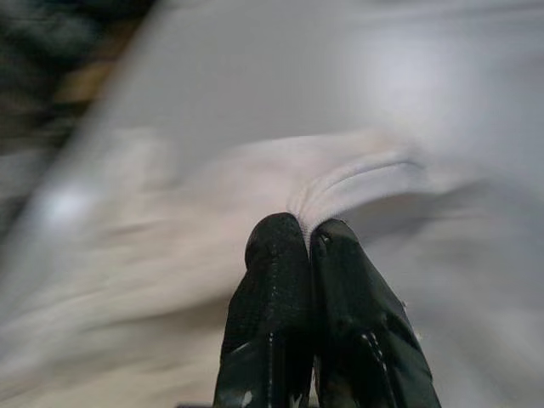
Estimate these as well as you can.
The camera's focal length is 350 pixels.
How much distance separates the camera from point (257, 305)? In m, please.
0.061
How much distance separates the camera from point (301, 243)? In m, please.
0.080
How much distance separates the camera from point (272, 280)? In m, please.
0.065
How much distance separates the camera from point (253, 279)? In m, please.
0.067
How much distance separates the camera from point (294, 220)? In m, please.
0.089
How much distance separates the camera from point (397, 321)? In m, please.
0.059
